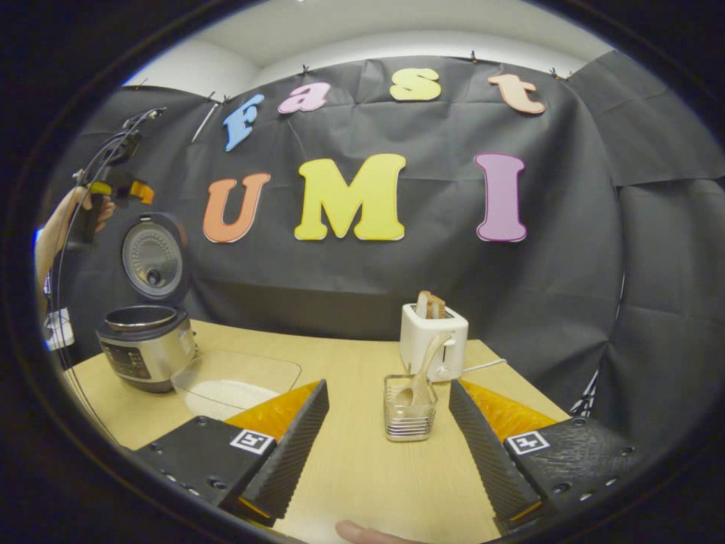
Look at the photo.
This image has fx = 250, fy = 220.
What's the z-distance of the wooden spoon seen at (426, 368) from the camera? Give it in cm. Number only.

36.1

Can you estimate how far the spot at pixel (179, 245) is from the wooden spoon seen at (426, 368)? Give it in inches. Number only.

23.4

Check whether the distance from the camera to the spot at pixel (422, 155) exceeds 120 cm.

no

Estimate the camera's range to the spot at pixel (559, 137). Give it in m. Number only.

0.504

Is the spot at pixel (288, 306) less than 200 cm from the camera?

yes

